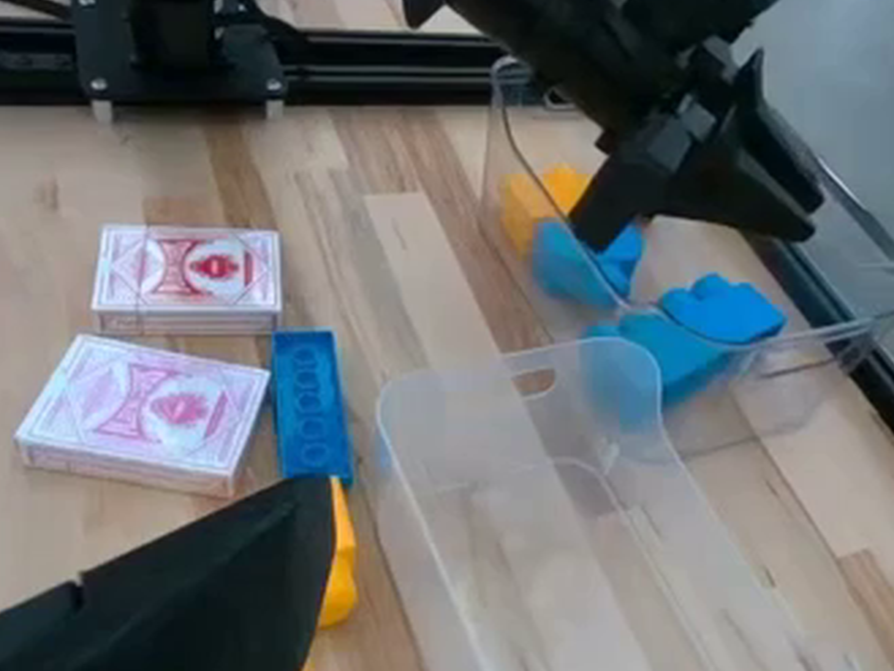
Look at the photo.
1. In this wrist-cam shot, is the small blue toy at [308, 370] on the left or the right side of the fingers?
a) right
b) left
b)
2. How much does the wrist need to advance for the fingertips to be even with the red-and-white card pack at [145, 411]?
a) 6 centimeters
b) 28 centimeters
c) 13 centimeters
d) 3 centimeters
b)
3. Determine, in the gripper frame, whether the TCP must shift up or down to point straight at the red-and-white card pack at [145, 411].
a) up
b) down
b)
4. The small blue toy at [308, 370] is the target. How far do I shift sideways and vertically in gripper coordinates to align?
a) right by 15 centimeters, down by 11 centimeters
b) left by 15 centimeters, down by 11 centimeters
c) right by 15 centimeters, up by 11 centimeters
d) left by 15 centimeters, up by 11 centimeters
b)
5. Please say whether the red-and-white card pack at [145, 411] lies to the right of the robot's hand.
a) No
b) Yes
a)
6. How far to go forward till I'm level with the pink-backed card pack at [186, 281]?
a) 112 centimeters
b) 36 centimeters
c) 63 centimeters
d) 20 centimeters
b)
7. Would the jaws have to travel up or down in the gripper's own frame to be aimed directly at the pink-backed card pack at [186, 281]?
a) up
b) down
b)
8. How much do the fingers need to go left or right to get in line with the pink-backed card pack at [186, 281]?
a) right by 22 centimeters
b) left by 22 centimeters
b)
